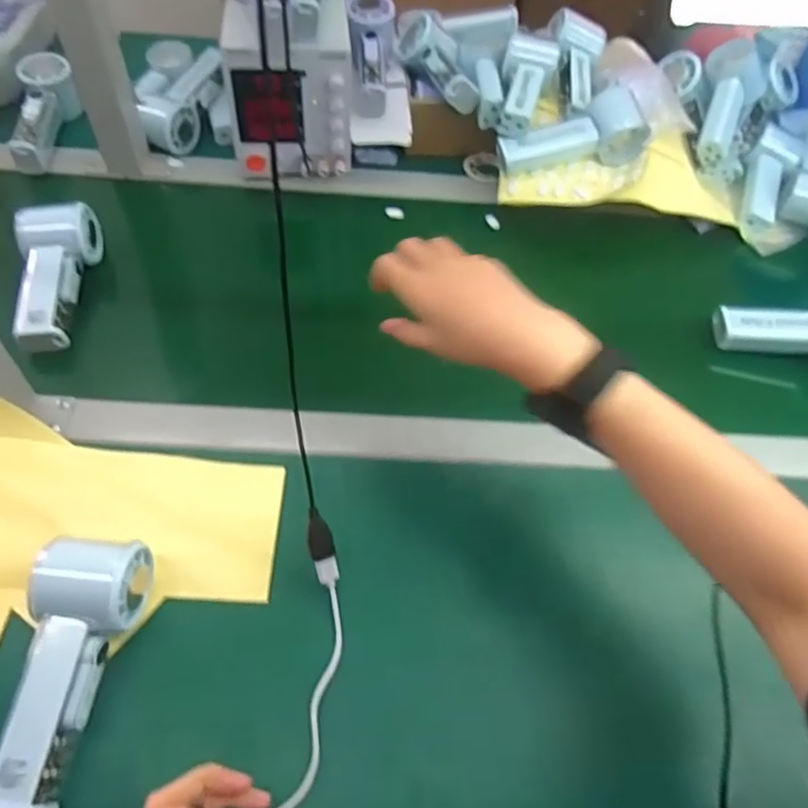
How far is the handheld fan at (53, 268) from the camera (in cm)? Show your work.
Edge pixels: (59, 204), (57, 352)
Actual span ≈ 13.6 cm
Span in the image = √((59 − 57)² + (352 − 204)²) = 148 px
Focal length ≈ 640 px
Distance = focal length × actual span ÷ span in the image = 640 × 13.6 ÷ 148 = 58.8 cm
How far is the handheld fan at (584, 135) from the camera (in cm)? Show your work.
Edge pixels: (504, 171), (640, 107)
Actual span ≈ 16.2 cm
Span in the image = √((640 − 504)² + (171 − 107)²) = 150 px
Distance = focal length × actual span ÷ span in the image = 640 × 16.2 ÷ 150 = 69.1 cm
